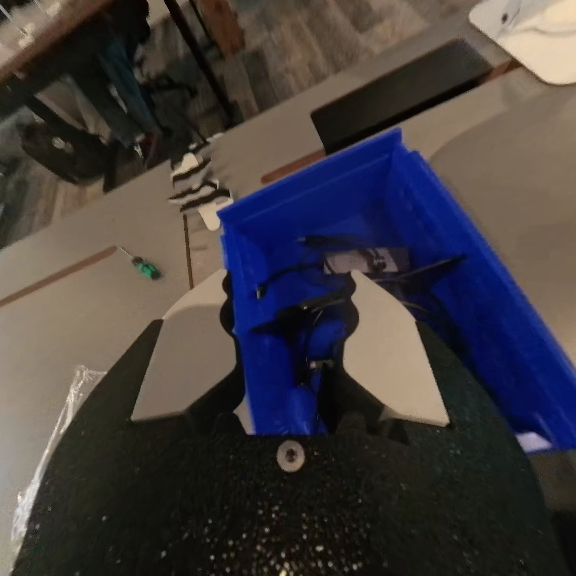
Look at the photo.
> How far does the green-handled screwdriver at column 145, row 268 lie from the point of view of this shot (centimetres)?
It's 39.6 cm away.
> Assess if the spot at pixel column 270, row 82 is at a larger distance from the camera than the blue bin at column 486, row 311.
Yes.
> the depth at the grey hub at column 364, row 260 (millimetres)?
300 mm or so.
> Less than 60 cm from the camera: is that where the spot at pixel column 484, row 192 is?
Yes.
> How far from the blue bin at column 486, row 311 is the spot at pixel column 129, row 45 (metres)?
~2.295 m
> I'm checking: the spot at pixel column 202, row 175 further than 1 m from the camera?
No.
